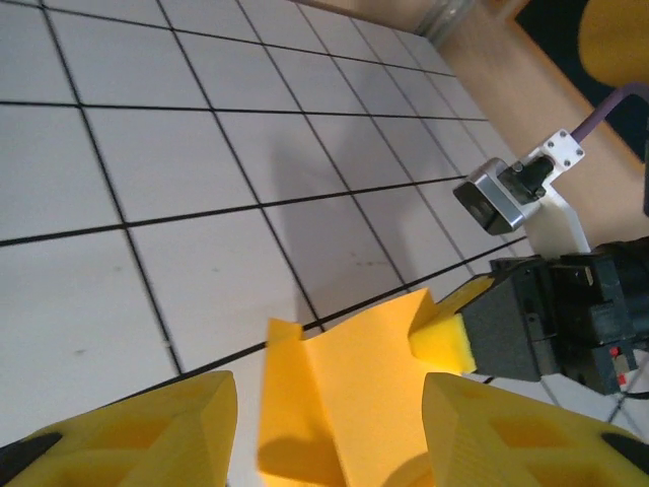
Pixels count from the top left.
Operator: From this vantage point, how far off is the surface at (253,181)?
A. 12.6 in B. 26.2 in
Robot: A.
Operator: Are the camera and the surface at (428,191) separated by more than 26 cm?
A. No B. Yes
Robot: B.
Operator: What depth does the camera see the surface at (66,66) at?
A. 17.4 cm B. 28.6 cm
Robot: B.
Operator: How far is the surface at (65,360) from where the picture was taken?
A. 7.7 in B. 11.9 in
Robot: A.
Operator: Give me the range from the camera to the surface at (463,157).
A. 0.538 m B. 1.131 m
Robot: A.
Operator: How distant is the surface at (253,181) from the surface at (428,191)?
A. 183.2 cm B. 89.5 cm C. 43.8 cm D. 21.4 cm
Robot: D.
